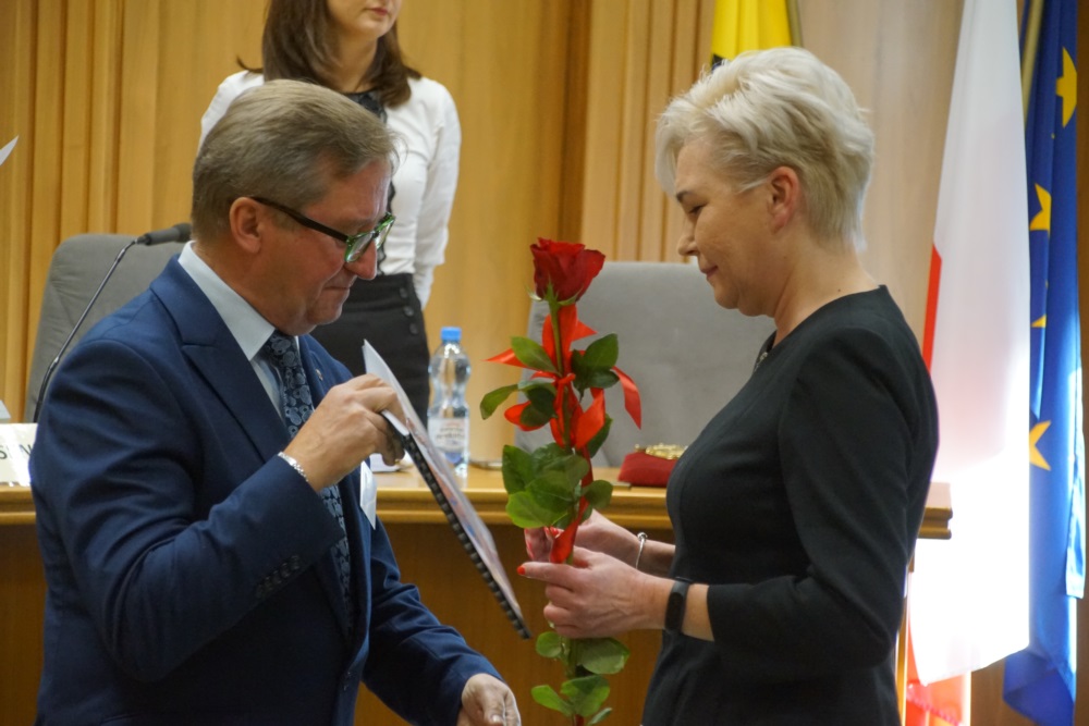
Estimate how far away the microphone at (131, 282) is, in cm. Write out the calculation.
Opposite edges: (189, 224), (27, 418)
Physical span across the line of sight ≈ 39.7 cm
Span in pixels = √((189 − 27)² + (418 − 224)²) = 253 px
Focal length ≈ 4530 px
Depth = focal length × physical span / span in pixels = 4530 × 39.7 / 253 = 710.8 cm
